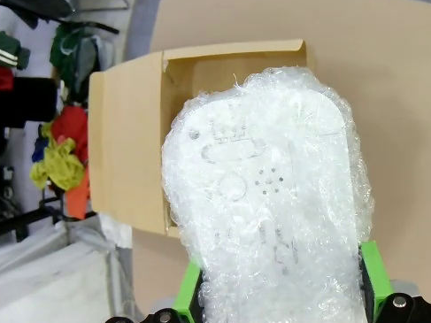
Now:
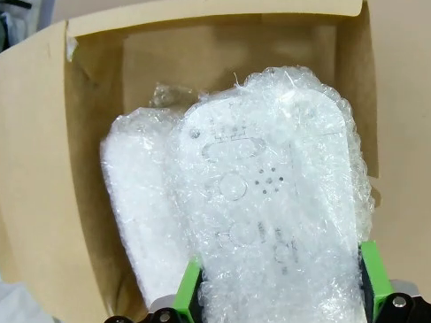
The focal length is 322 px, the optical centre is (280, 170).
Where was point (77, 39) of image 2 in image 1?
[168, 61]
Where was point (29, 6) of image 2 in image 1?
[117, 32]
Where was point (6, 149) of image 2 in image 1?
[118, 119]
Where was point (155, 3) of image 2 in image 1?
[207, 46]
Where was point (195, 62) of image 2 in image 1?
[233, 78]
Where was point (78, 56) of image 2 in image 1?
[168, 69]
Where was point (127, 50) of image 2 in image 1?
[196, 70]
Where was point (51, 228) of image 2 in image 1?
[141, 161]
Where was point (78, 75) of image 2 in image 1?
[168, 80]
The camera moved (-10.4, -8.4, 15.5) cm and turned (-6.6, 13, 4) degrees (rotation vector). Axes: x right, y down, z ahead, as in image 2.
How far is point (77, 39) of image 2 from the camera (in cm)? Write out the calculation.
In image 1: (168, 61)
Lens distortion: too large to triangulate
Depth ≈ 15.9 cm
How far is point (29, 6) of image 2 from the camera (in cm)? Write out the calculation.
In image 1: (117, 32)
Lens distortion: too large to triangulate
Depth ≈ 96.6 cm
